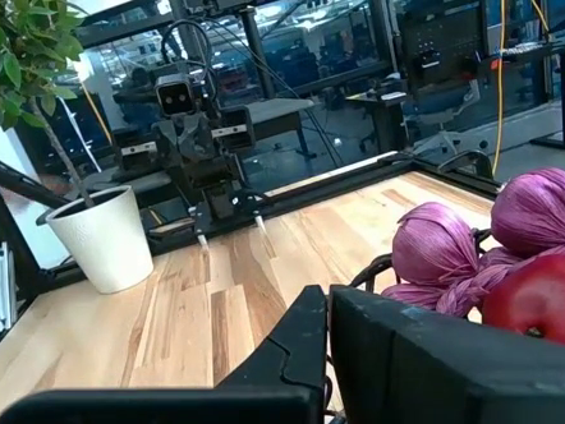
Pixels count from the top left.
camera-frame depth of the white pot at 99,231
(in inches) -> 23.3 in
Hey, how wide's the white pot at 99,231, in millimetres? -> 111 mm
